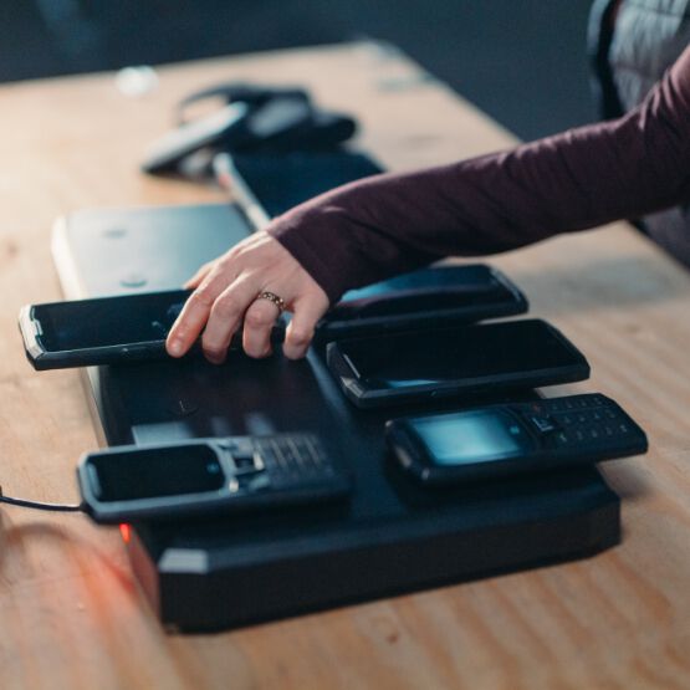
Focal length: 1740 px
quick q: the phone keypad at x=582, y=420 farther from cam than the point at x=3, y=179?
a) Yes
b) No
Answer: b
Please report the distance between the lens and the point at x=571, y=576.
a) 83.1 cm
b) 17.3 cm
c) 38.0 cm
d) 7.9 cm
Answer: a
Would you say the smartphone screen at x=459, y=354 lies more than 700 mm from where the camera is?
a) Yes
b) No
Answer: a
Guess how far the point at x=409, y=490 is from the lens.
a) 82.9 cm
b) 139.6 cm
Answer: a
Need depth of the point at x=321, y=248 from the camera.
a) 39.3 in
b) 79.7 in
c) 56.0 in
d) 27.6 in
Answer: a
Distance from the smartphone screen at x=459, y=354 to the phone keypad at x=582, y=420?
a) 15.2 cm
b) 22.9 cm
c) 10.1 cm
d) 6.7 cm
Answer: c
